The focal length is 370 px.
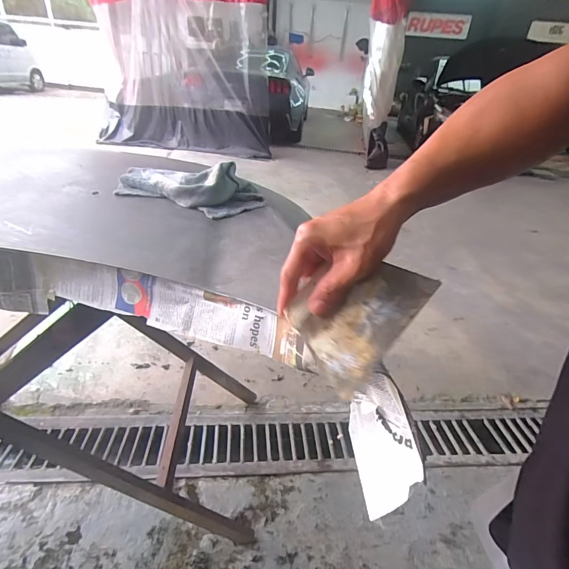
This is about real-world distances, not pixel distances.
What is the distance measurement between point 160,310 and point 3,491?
1082mm

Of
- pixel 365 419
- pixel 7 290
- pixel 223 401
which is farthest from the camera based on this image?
pixel 223 401

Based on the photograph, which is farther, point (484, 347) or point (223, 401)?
point (484, 347)

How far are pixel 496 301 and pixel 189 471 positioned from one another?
79.59 inches

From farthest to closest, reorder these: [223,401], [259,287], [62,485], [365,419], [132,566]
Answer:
[223,401] > [62,485] > [132,566] > [259,287] > [365,419]

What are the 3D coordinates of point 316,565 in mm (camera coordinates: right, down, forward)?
(87, 774, 1012)

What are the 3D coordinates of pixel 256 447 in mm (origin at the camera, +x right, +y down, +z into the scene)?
(-101, 601, 1355)

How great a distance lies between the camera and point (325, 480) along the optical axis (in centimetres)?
122.6

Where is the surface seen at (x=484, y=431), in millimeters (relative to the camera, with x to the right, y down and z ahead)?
(808, 595, 1484)

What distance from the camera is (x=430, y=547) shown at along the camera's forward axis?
3.574 feet

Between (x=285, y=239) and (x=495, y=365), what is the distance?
1.609m

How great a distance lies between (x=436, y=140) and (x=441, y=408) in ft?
4.855

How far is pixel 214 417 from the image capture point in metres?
1.429

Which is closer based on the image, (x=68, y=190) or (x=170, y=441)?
(x=68, y=190)

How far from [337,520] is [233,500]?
0.327 meters

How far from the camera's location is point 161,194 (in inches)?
28.81

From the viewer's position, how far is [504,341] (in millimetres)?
1947

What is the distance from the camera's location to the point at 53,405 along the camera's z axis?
141.4 centimetres

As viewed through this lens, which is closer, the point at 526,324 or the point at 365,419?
the point at 365,419

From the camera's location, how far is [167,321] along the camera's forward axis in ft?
1.710

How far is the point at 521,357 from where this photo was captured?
1.831 meters

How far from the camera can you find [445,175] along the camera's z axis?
33.4 cm

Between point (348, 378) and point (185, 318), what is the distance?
0.267 metres
